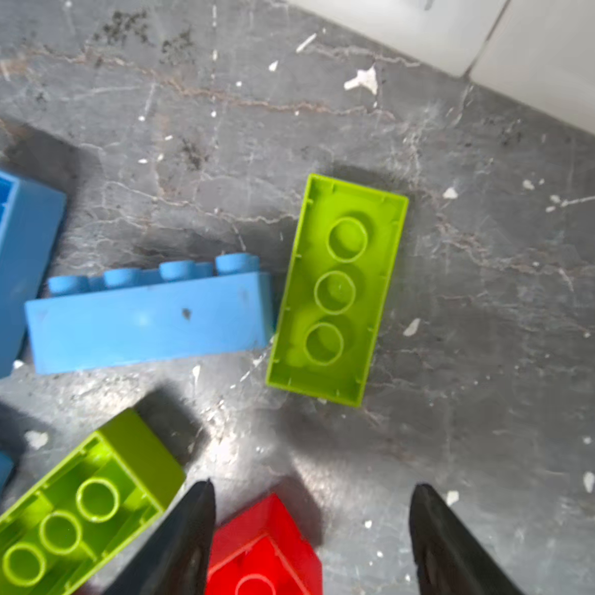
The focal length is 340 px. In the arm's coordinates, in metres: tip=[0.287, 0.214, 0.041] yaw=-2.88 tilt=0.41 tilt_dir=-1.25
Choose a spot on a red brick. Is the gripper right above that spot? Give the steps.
Red brick: pixel (264, 553)
Spot straight below the gripper: (314, 444)
Offset right in the image ≈ -0.015 m
Offset up in the image ≈ -0.027 m
Image right, in the arm's axes = (cos(yaw), sin(yaw)) = (cos(-2.88), sin(-2.88)) = (-0.966, -0.259)
Image up, in the arm's axes = (-sin(yaw), cos(yaw)) = (0.259, -0.966)
Move = offset right × image right + offset up × image up = -0.015 × (-0.966, -0.259) + (-0.027) × (0.259, -0.966) = (0.007, 0.030) m
New position = tip + move = (0.287, 0.214) + (0.007, 0.030) = (0.294, 0.244) m
Length of the move = √(0.007² + 0.030²) = 0.031 m
Lined up (within 0.02 m)? 0.031 ≥ 0.02, so no
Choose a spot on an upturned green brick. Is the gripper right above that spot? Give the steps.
Upturned green brick: pixel (338, 290)
Spot straight below the gripper: (314, 444)
Offset right in the image ≈ 0.008 m
Offset up in the image ≈ 0.053 m
Image right, in the arm's axes = (cos(yaw), sin(yaw)) = (cos(-2.88), sin(-2.88)) = (-0.966, -0.259)
Image up, in the arm's axes = (-sin(yaw), cos(yaw)) = (0.259, -0.966)
Move = offset right × image right + offset up × image up = 0.008 × (-0.966, -0.259) + 0.053 × (0.259, -0.966) = (0.006, -0.053) m
New position = tip + move = (0.287, 0.214) + (0.006, -0.053) = (0.293, 0.161) m
Length of the move = √(0.006² + (-0.053)²) = 0.053 m
Lined up (within 0.02 m)? 0.053 ≥ 0.02, so no
